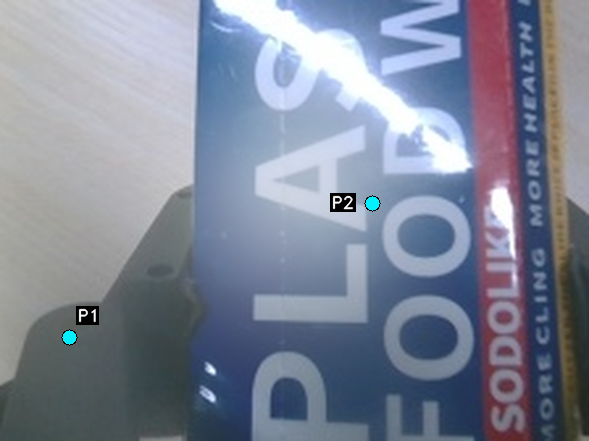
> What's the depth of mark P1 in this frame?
6.8 centimeters
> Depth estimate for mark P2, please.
7.3 centimeters
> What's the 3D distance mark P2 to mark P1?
4.0 centimeters
